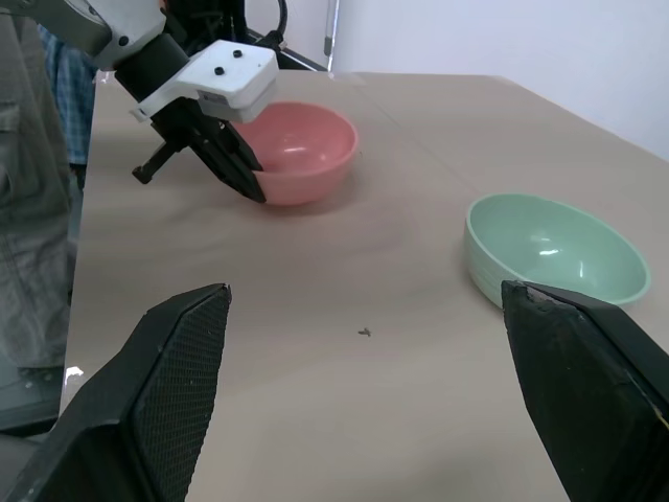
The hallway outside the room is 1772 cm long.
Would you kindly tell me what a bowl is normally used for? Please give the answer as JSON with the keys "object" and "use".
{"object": "bowl", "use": "holding or serving food"}

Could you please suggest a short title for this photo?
Robot Grippers at a Tabletop

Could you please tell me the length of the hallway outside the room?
The hallway outside the room is 1772 cm long.

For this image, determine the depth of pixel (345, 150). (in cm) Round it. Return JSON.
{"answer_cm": 41}

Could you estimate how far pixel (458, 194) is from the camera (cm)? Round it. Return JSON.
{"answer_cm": 45}

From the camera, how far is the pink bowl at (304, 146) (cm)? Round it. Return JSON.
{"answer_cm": 43}

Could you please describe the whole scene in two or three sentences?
A pink bowl and a light green bowl sit on a beige tabletop, seen from between two dark gripper fingers. Another robot arm, white and black, reaches in from the upper left with its gripper at the pink bowl. Part of a person in grey trousers is visible at the left edge, and there is a plain pale wall behind the table.

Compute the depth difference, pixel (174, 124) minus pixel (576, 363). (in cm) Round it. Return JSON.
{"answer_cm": 24}

